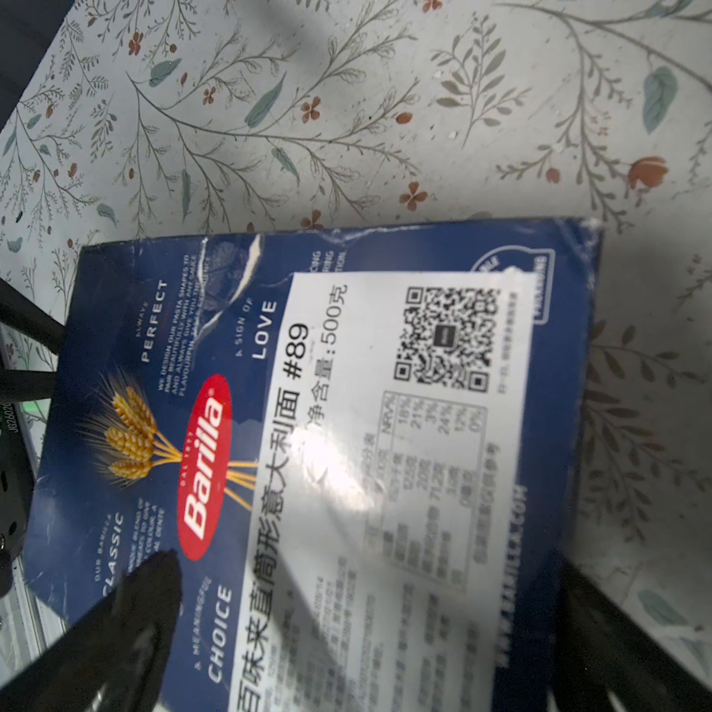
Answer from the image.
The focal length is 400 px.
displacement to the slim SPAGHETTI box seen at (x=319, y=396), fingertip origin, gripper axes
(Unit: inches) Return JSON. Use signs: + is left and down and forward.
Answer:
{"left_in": 0.3, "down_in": -1.2, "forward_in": 1.0}
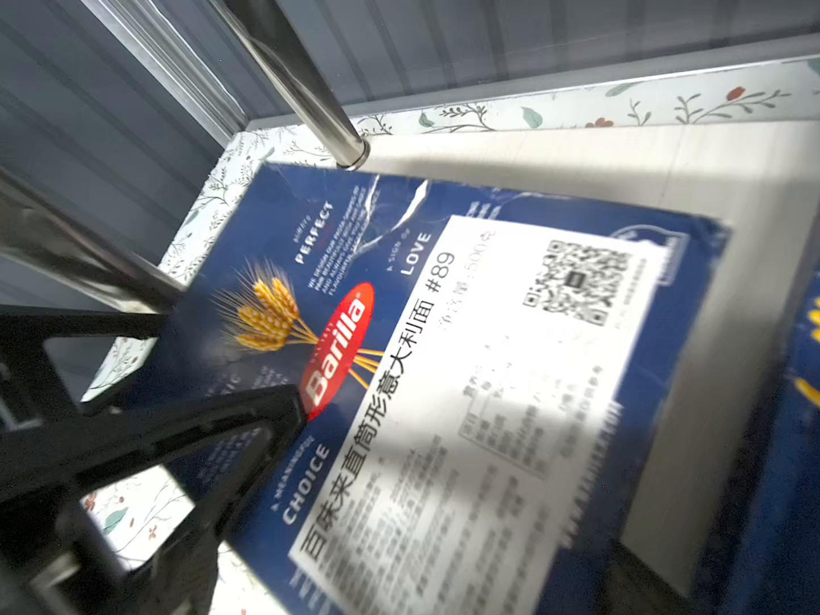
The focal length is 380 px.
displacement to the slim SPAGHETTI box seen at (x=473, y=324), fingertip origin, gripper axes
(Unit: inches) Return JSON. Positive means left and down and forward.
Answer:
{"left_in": -0.9, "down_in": -1.5, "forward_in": 1.6}
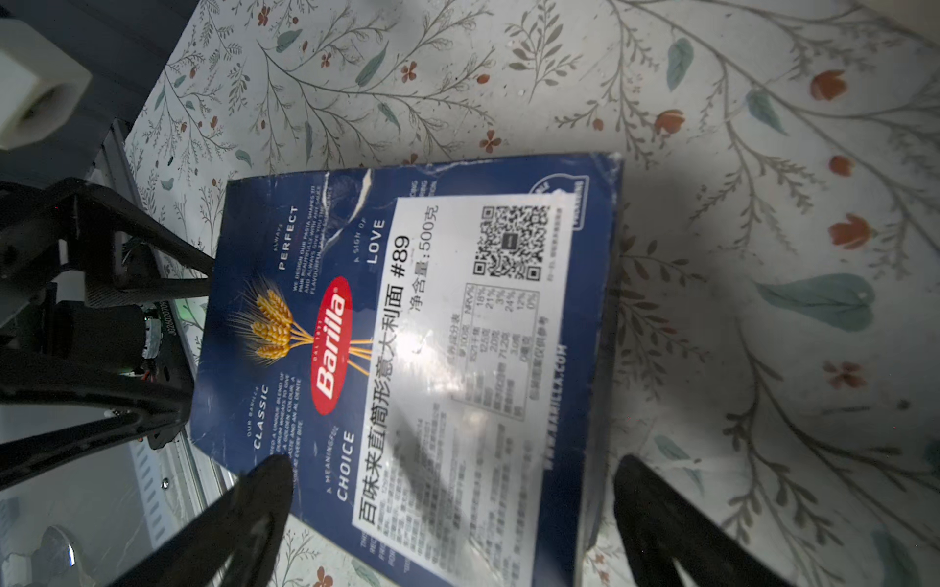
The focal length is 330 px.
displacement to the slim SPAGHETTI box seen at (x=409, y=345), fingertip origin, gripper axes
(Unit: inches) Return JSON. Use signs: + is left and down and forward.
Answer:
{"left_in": 0.5, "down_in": -0.7, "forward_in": 1.2}
